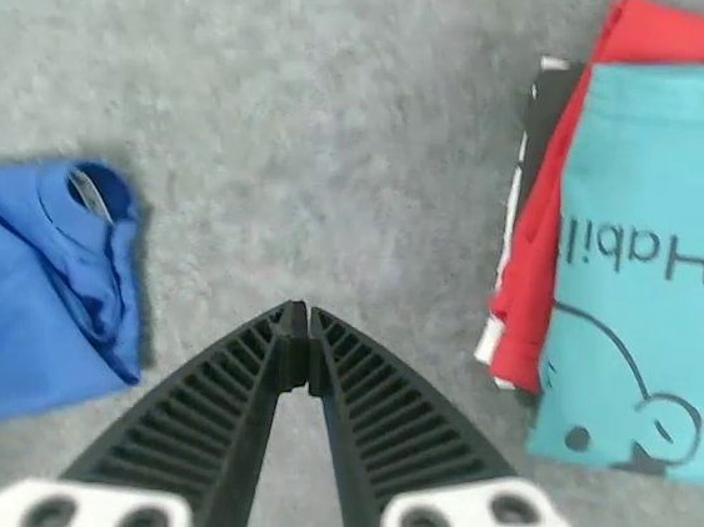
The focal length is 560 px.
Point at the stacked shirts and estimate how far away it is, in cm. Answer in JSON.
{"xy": [632, 266], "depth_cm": 22.6}
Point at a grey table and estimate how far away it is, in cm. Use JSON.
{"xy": [308, 79], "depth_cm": 30.3}
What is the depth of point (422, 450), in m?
0.089
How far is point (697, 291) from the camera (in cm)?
22.4
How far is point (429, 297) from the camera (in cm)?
29.2
